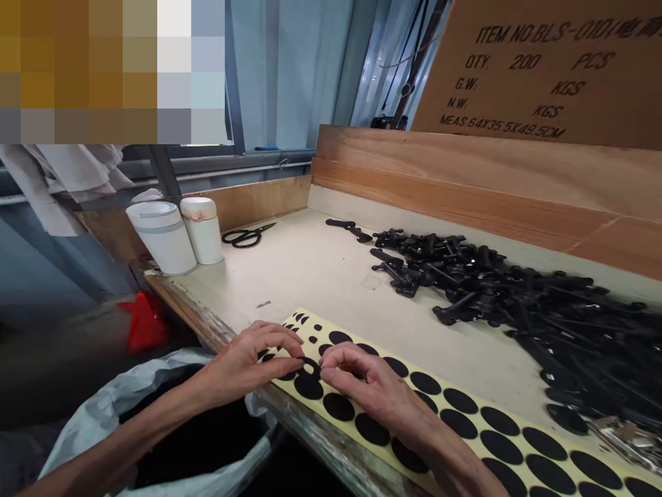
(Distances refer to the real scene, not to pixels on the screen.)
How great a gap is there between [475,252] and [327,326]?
43.5 centimetres

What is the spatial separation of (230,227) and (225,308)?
0.342 meters

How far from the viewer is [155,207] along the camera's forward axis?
31.9cm

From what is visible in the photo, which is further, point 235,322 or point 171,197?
point 171,197

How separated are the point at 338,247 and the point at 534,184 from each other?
1.406ft

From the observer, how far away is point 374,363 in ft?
0.777

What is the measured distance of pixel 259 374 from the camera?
0.675ft

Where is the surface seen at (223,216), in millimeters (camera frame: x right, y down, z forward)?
(-289, -114, 544)

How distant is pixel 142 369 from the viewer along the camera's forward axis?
37.8 centimetres

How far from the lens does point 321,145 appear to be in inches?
26.48

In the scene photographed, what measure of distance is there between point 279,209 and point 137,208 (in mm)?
452

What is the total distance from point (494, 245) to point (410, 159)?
1.133 ft

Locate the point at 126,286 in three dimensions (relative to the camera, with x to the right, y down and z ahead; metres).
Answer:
(-0.638, 0.159, 0.592)

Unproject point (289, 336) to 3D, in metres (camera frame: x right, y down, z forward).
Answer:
(-0.050, 0.140, 0.255)

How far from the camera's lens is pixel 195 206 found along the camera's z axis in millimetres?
355

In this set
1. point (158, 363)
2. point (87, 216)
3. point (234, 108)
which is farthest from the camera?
point (234, 108)

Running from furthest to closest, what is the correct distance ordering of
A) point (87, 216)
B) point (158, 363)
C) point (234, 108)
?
point (234, 108) → point (158, 363) → point (87, 216)

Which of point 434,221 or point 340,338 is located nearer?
point 340,338

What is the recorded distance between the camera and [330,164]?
0.691m

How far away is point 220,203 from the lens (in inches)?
20.07

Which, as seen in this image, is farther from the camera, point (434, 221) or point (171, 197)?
point (434, 221)

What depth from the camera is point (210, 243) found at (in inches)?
16.97

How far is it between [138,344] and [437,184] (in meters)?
1.036
